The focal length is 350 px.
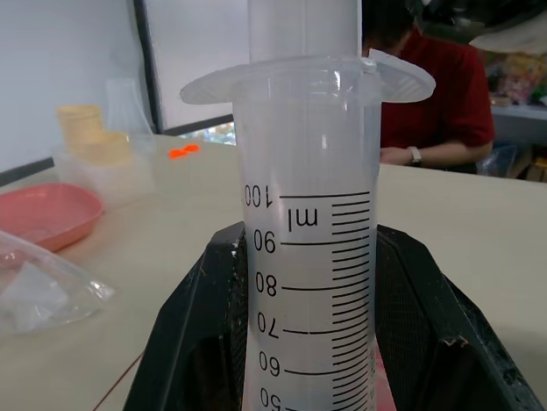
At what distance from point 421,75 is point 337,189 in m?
0.035

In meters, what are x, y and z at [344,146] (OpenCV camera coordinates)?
(0.016, -0.013, 0.076)

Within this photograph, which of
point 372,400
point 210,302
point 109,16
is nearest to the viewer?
point 210,302

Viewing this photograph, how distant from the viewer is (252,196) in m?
0.083

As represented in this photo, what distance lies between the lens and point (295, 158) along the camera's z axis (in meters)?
0.076

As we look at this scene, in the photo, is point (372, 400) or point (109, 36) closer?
point (372, 400)

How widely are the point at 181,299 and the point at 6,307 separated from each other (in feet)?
0.899

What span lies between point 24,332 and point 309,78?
299 mm

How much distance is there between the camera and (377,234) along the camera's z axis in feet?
0.281

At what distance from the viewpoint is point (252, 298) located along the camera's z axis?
88 mm

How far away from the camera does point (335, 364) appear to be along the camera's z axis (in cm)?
8.3

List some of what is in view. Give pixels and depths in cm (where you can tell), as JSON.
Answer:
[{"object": "syringe", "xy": [309, 257], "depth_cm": 7.8}, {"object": "pink dish", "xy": [38, 213]}]

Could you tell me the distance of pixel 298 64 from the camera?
74mm

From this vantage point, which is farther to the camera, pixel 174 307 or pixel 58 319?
pixel 58 319

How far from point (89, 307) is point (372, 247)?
281 mm

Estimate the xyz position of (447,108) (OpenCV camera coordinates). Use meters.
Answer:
(0.457, -0.255, 0.898)

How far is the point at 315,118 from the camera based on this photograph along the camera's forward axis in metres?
0.075

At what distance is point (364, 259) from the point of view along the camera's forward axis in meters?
0.081
